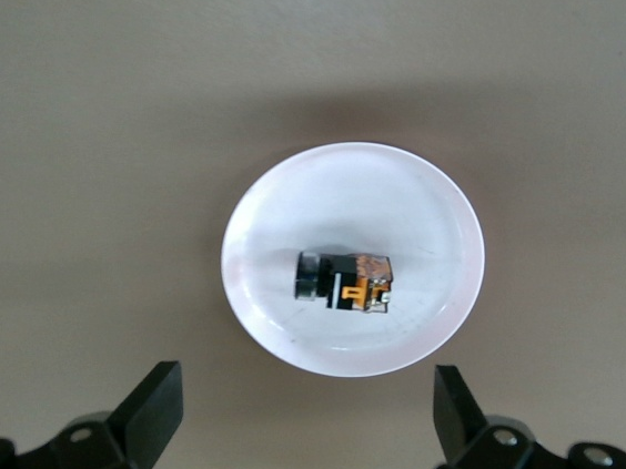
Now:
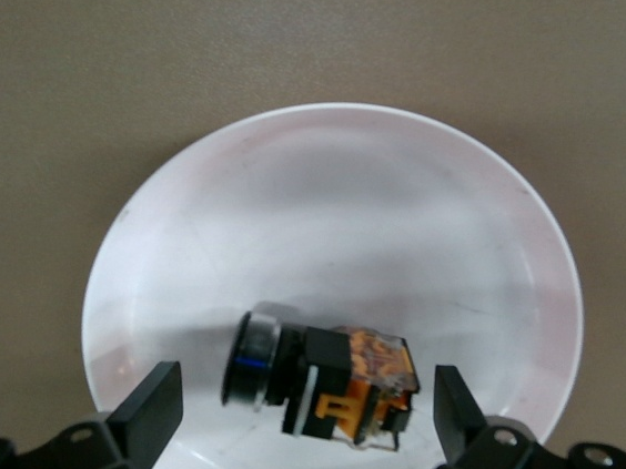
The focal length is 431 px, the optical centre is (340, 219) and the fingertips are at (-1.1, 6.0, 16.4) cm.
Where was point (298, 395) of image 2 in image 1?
[331, 288]
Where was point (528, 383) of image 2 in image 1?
[457, 293]
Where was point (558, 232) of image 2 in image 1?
[473, 213]
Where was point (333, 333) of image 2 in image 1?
[347, 257]
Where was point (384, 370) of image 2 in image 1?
[375, 272]
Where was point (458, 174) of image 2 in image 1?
[424, 178]
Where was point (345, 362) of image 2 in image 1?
[354, 270]
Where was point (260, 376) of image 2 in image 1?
[312, 283]
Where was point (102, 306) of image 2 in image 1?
[232, 240]
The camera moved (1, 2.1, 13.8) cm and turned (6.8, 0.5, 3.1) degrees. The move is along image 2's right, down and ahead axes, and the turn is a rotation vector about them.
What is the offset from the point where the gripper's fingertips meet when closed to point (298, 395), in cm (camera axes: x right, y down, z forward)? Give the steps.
Same point in image 1: (331, 288)
Lens distortion: small
Without the rotation = (331, 288) rotated by (-6.8, -0.5, -3.1) degrees = (332, 342)
Disparity in y = 342 - 395 = -53 px
Pixels from centre = 342 - 219 = 123 px
Depth = (focal length * move down - pixels from centre * move ahead) / disparity = (431 * 2.1 - 123 * 13.8) / (-53) = (905.1 - 1697.4) / (-53) = -792.3 / (-53) = 14.9 cm
Right of the camera = (x - centre x) * depth / focal length = (298 - 340) * 14.9 / 431 = -1.5 cm
Down from the camera = (y - centre y) * depth / focal length = (395 - 219) * 14.9 / 431 = 6.1 cm
Offset = (right, down, depth) - fingertips = (-1.5, 6.1, 14.9) - (-1.1, 6.0, 16.4) = (-0.4, 0.1, -1.5) cm
Would the fingertips close on that exact spot? yes
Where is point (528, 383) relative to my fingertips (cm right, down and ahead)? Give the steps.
Same point in image 1: (457, 293)
Lens distortion: small
Without the rotation = (457, 293) rotated by (-6.8, -0.5, -3.1) degrees = (461, 340)
Disparity in x = 461 - 528 = -67 px
Pixels from centre = 461 - 340 = 121 px
Depth = (focal length * move right - pixels from centre * move ahead) / disparity = (431 * 1 - 121 * 13.8) / (-67) = (431 - 1669.8) / (-67) = -1238.8 / (-67) = 18.5 cm
Right of the camera = (x - centre x) * depth / focal length = (528 - 340) * 18.5 / 431 = 8.1 cm
Down from the camera = (y - centre y) * depth / focal length = (383 - 219) * 18.5 / 431 = 7.0 cm
Offset = (right, down, depth) - fingertips = (8.1, 7.0, 18.5) - (-1.1, 6.0, 16.4) = (9.2, 1.0, 2.1) cm
Would the fingertips close on that exact spot? no
